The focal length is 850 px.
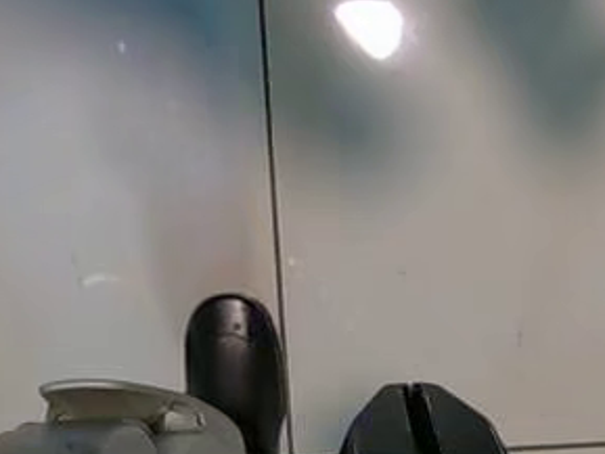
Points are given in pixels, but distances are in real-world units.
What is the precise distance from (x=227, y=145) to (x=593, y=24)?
0.279 metres

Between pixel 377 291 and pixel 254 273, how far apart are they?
0.092m

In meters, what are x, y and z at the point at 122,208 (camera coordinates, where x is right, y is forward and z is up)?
(-0.131, 0.634, 0.013)

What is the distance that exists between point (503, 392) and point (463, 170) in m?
0.170

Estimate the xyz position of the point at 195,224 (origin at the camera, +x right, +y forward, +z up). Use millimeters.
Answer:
(-78, 632, 1)

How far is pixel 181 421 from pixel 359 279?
328 mm

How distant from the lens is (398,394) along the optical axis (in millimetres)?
104

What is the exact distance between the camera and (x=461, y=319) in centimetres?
63.1

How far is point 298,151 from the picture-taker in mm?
628

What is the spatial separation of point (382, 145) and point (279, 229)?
9.6cm

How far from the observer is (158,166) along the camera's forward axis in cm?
63.1

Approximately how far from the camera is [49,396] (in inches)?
11.79

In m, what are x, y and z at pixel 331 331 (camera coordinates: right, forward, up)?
(0.022, 0.632, -0.078)

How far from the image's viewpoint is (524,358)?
0.633 m

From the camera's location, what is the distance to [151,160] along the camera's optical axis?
0.632 m

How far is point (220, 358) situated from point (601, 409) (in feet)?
0.959

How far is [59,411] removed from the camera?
292mm

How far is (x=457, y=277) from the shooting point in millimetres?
630
